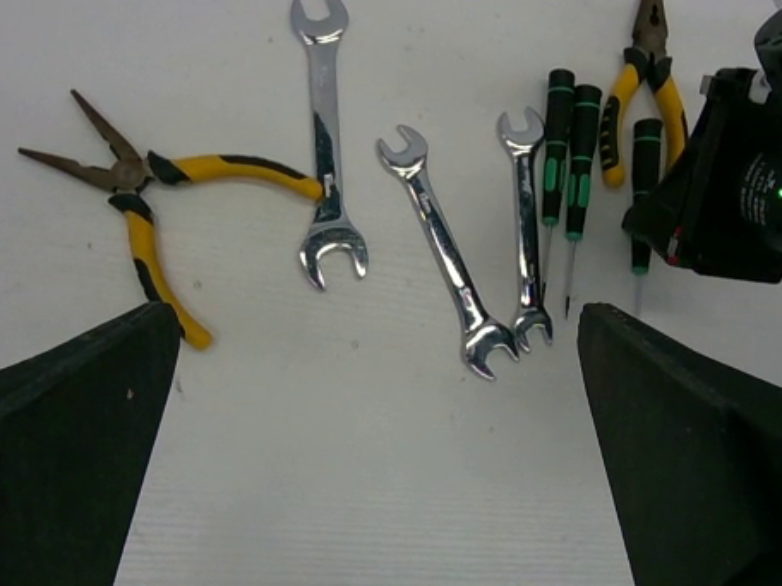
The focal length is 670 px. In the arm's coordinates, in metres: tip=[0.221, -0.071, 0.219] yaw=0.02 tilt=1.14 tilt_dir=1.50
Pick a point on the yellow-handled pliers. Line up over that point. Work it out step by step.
Yellow-handled pliers: at (132, 170)
Where the gripper would land: (320, 372)
Error right in the picture ≈ -0.103 m
Error up in the picture ≈ 0.105 m
Picture right, in the arm's axes = (cos(yaw), sin(yaw)) = (cos(0.02), sin(0.02)) = (1.000, 0.020)
Picture up, in the arm's axes = (-sin(yaw), cos(yaw)) = (-0.020, 1.000)
Move = error right × picture right + error up × picture up = -0.103 × (1.000, 0.020) + 0.105 × (-0.020, 1.000) = (-0.105, 0.103) m
Target = tip + move = (0.221, -0.071) + (-0.105, 0.103) = (0.116, 0.032) m
Distance to move = √((-0.105)² + 0.103²) = 0.147 m
Lined up before moving (within 0.02 m)? 0.147 ≥ 0.02, so no
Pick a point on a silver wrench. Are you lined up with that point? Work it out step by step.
Silver wrench: at (484, 336)
Where the gripper would land: (320, 372)
Error right in the picture ≈ 0.092 m
Error up in the picture ≈ 0.020 m
Picture right, in the arm's axes = (cos(yaw), sin(yaw)) = (cos(0.02), sin(0.02)) = (1.000, 0.020)
Picture up, in the arm's axes = (-sin(yaw), cos(yaw)) = (-0.020, 1.000)
Move = error right × picture right + error up × picture up = 0.092 × (1.000, 0.020) + 0.020 × (-0.020, 1.000) = (0.092, 0.022) m
Target = tip + move = (0.221, -0.071) + (0.092, 0.022) = (0.313, -0.049) m
Distance to move = √(0.092² + 0.022²) = 0.095 m
Lined up (within 0.02 m)? 0.095 ≥ 0.02, so no
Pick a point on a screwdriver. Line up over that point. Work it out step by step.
Screwdriver: at (587, 96)
Where the gripper would land: (320, 372)
Error right in the picture ≈ 0.159 m
Error up in the picture ≈ 0.167 m
Picture right, in the arm's axes = (cos(yaw), sin(yaw)) = (cos(0.02), sin(0.02)) = (1.000, 0.020)
Picture up, in the arm's axes = (-sin(yaw), cos(yaw)) = (-0.020, 1.000)
Move = error right × picture right + error up × picture up = 0.159 × (1.000, 0.020) + 0.167 × (-0.020, 1.000) = (0.156, 0.170) m
Target = tip + move = (0.221, -0.071) + (0.156, 0.170) = (0.377, 0.099) m
Distance to move = √(0.156² + 0.170²) = 0.231 m
Lined up before moving (within 0.02 m)? 0.231 ≥ 0.02, so no
